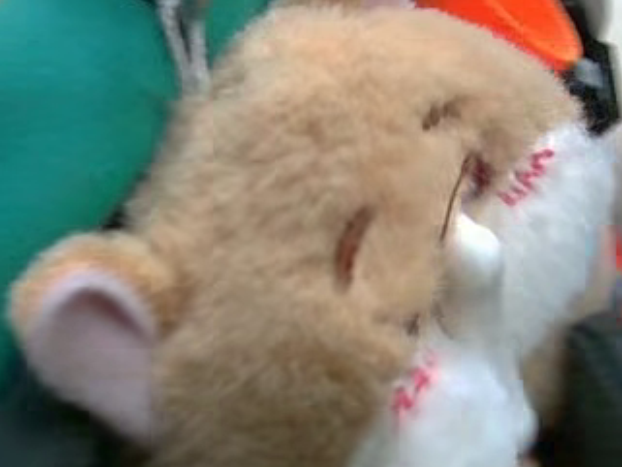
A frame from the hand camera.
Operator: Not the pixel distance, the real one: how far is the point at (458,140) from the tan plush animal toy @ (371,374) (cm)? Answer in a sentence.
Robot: Taking depth into account, the point at (458,140) and the tan plush animal toy @ (371,374) are 2.8 centimetres apart.
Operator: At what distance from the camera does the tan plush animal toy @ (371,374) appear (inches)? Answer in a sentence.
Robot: The estimated depth of the tan plush animal toy @ (371,374) from the camera is 2.6 inches.
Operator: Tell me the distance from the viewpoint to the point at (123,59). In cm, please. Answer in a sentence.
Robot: In camera coordinates, the point at (123,59) has a depth of 7.6 centimetres.
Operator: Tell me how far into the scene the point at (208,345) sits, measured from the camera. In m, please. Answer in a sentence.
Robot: In this image, the depth of the point at (208,345) is roughly 0.063 metres.
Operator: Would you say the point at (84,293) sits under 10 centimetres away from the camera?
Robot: yes
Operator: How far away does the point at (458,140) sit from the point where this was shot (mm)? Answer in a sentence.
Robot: The z-distance from the camera to the point at (458,140) is 80 millimetres.
